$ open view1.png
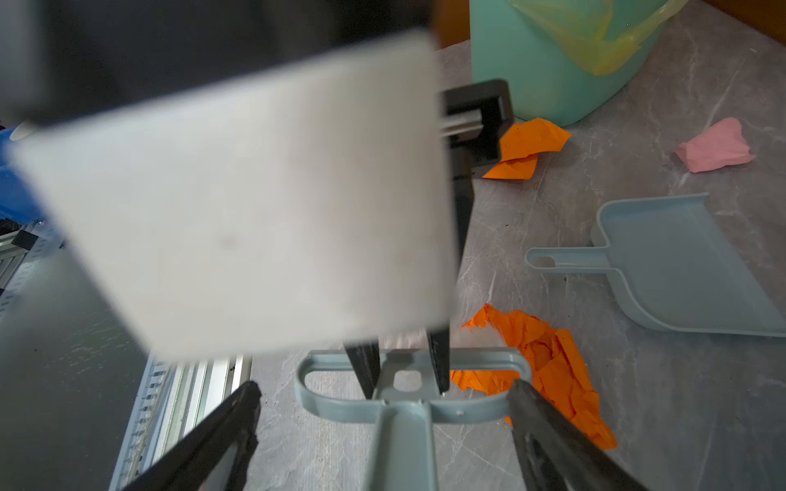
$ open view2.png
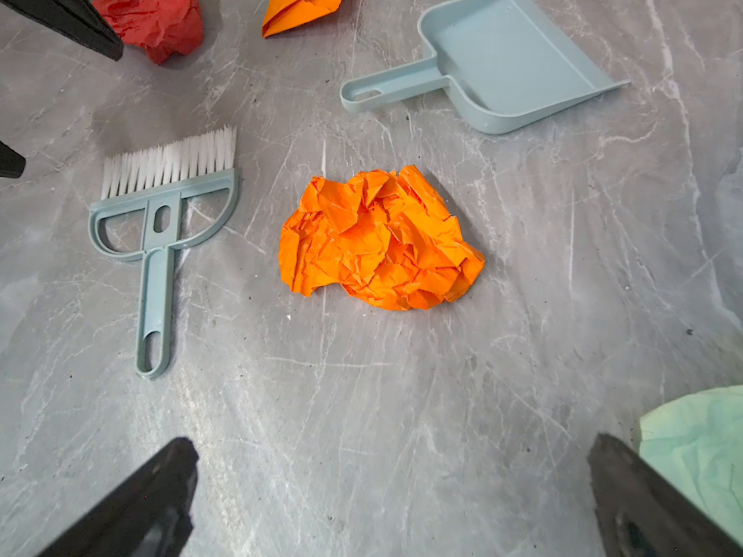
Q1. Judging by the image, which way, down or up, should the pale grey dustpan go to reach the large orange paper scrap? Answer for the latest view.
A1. Down

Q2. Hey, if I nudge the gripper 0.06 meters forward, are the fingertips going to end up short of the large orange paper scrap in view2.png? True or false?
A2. True

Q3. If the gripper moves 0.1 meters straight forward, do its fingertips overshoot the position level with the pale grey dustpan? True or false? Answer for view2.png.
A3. False

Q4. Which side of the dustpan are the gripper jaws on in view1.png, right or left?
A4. Left

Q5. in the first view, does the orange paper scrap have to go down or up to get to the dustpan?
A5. Down

